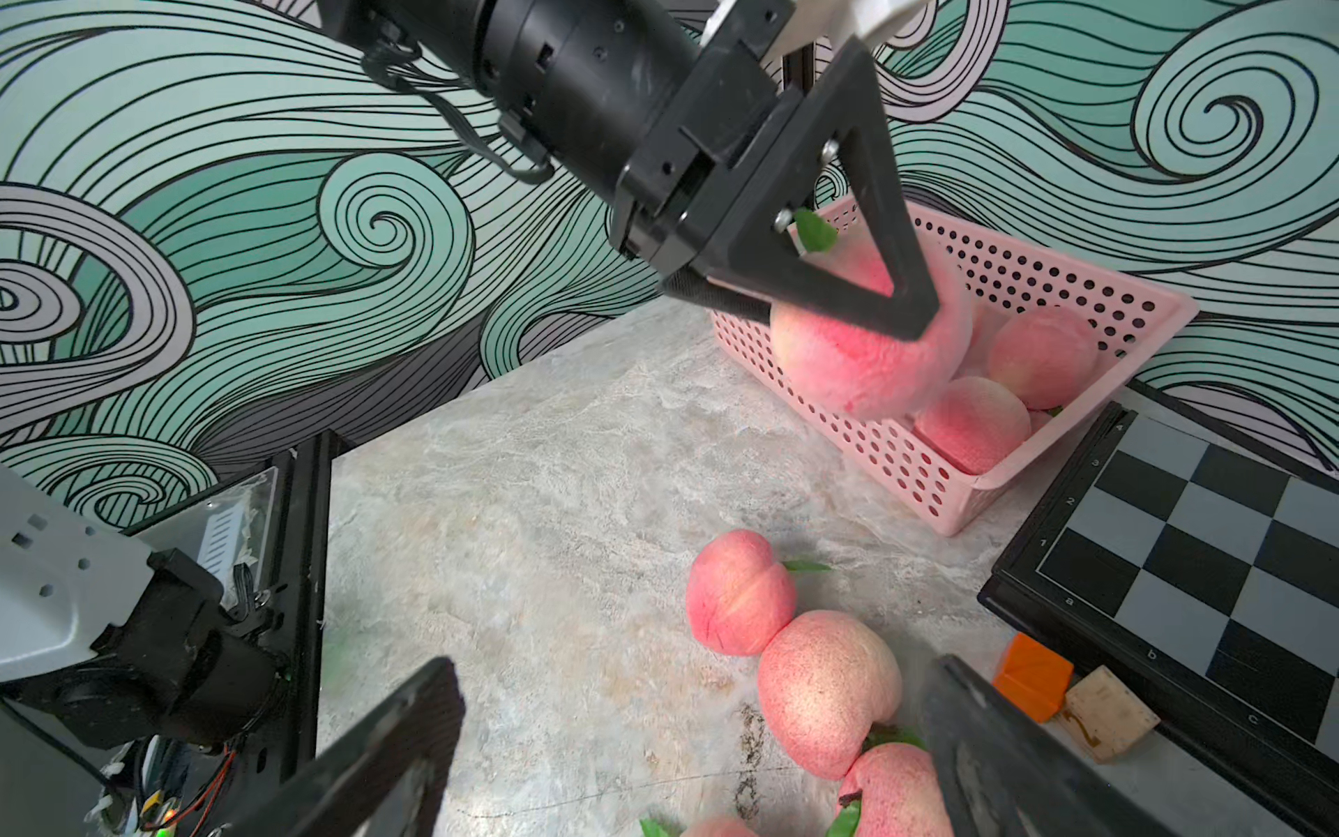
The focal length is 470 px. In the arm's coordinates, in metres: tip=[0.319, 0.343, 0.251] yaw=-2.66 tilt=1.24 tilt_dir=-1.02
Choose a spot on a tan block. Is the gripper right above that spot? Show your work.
Tan block: pixel (1104, 716)
Going straight down, the gripper lands at: (766, 824)
Offset right in the image ≈ 0.186 m
Offset up in the image ≈ 0.038 m
Image right, in the arm's axes = (cos(yaw), sin(yaw)) = (cos(-2.66), sin(-2.66)) = (-0.886, -0.463)
Image up, in the arm's axes = (-sin(yaw), cos(yaw)) = (0.463, -0.886)
Move = offset right × image right + offset up × image up = 0.186 × (-0.886, -0.463) + 0.038 × (0.463, -0.886) = (-0.147, -0.120) m
New position = tip + move = (0.319, 0.343) + (-0.147, -0.120) = (0.172, 0.223) m
Distance to move = √((-0.147)² + (-0.120)²) = 0.190 m
Lined up (within 0.02 m)? 0.190 ≥ 0.02, so no
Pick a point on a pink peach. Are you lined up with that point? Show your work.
Pink peach: pixel (973, 425)
Going straight down, the gripper lands at: (766, 824)
Offset right in the image ≈ 0.174 m
Offset up in the image ≈ 0.199 m
Image right, in the arm's axes = (cos(yaw), sin(yaw)) = (cos(-2.66), sin(-2.66)) = (-0.886, -0.463)
Image up, in the arm's axes = (-sin(yaw), cos(yaw)) = (0.463, -0.886)
Move = offset right × image right + offset up × image up = 0.174 × (-0.886, -0.463) + 0.199 × (0.463, -0.886) = (-0.062, -0.257) m
New position = tip + move = (0.319, 0.343) + (-0.062, -0.257) = (0.257, 0.086) m
Distance to move = √((-0.062)² + (-0.257)²) = 0.264 m
Lined up (within 0.02 m)? 0.264 ≥ 0.02, so no
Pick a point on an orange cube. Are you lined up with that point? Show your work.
Orange cube: pixel (1034, 675)
Going straight down, the gripper lands at: (766, 824)
Offset right in the image ≈ 0.160 m
Offset up in the image ≈ 0.058 m
Image right, in the arm's axes = (cos(yaw), sin(yaw)) = (cos(-2.66), sin(-2.66)) = (-0.886, -0.463)
Image up, in the arm's axes = (-sin(yaw), cos(yaw)) = (0.463, -0.886)
Move = offset right × image right + offset up × image up = 0.160 × (-0.886, -0.463) + 0.058 × (0.463, -0.886) = (-0.115, -0.125) m
New position = tip + move = (0.319, 0.343) + (-0.115, -0.125) = (0.204, 0.218) m
Distance to move = √((-0.115)² + (-0.125)²) = 0.170 m
Lined up (within 0.02 m)? 0.170 ≥ 0.02, so no
